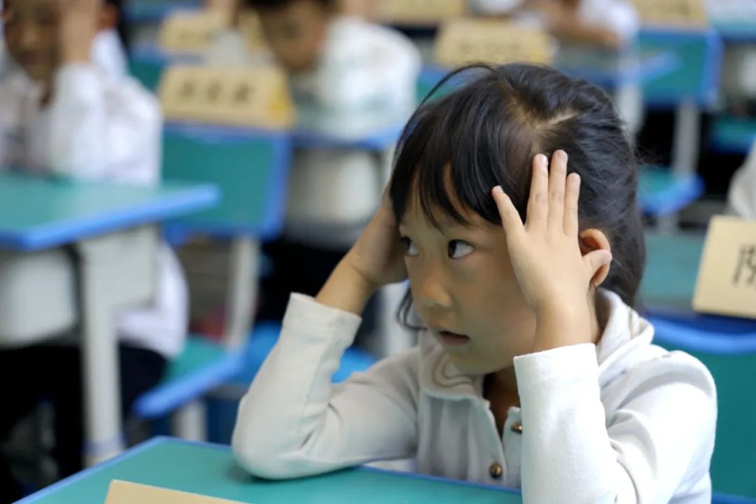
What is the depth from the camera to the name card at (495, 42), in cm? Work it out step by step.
Edges: (433, 45), (555, 42)
Real span parallel to the image plane ≈ 33.9 cm
Span in pixels = √((555 - 433)² + (45 - 42)²) = 122 px
Focal length ≈ 1920 px
Distance = focal length × real span / span in pixels = 1920 × 33.9 / 122 = 533.5 cm
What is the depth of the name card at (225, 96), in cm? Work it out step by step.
Edges: (157, 93), (291, 99)
Real span parallel to the image plane ≈ 31.0 cm
Span in pixels = √((291 - 157)² + (99 - 93)²) = 134 px
Distance = focal length × real span / span in pixels = 1920 × 31.0 / 134 = 444.2 cm
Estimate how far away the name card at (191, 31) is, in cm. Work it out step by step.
Edges: (159, 28), (224, 28)
Real span parallel to the image plane ≈ 23.8 cm
Span in pixels = 224 - 159 = 65 px
Distance = focal length × real span / span in pixels = 1920 × 23.8 / 65 = 703.0 cm
